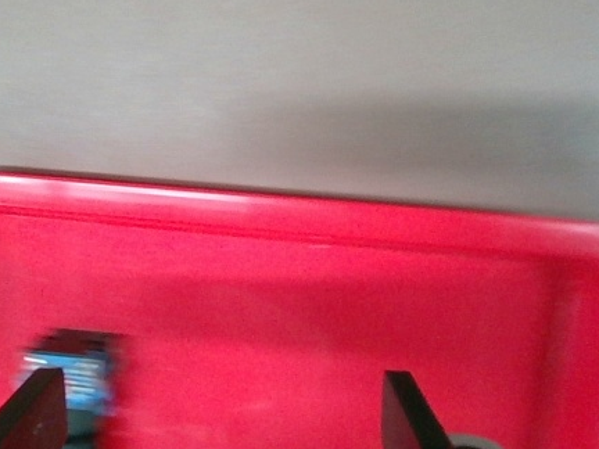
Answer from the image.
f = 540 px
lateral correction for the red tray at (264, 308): Right
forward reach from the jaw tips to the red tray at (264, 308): 8.8 centimetres
